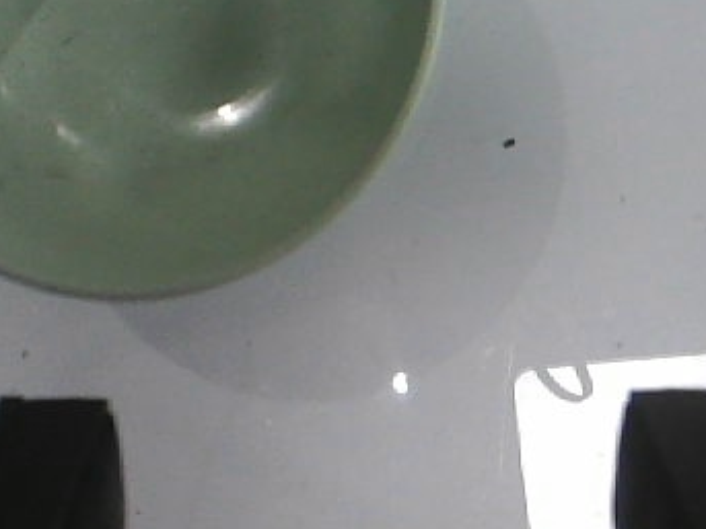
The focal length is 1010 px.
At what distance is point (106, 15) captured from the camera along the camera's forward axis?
0.27 m

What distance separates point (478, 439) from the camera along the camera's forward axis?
272 mm

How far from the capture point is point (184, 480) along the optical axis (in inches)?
10.97

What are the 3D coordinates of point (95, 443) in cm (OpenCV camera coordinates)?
(-2.5, 1.7, 10.1)

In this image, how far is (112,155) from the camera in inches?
10.59

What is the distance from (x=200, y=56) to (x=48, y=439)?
181mm

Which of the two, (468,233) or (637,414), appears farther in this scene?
(468,233)

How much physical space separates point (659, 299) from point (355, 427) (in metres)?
0.09

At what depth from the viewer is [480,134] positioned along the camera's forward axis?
0.27 meters

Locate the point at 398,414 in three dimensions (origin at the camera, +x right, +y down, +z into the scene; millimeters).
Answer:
(12, 40, 273)

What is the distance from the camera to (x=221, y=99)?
0.27 meters

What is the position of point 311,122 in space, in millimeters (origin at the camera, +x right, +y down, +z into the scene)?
(-10, -36, 254)

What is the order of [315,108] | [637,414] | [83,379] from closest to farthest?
[637,414]
[315,108]
[83,379]

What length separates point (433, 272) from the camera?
0.27 metres

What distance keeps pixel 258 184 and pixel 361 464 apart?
3.20 inches

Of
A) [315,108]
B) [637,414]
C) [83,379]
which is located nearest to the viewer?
[637,414]

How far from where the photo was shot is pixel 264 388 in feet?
0.90

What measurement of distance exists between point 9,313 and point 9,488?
195 mm

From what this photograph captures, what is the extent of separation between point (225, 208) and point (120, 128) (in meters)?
0.05

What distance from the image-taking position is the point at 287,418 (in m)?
0.28

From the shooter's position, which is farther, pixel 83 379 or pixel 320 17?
pixel 83 379

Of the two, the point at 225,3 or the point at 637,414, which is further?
the point at 225,3

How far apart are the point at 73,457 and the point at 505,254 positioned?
0.599 ft
